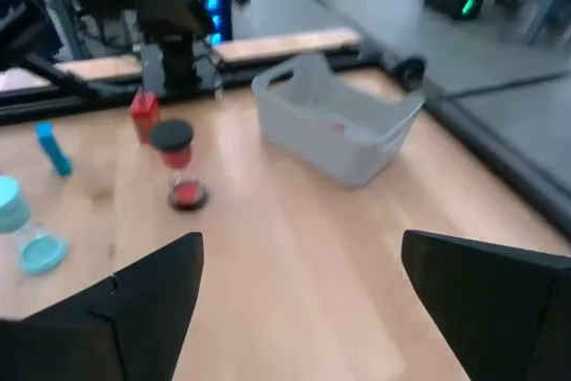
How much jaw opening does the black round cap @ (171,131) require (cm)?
About 4.3 cm across.
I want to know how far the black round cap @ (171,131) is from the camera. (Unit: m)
0.350 m or so.
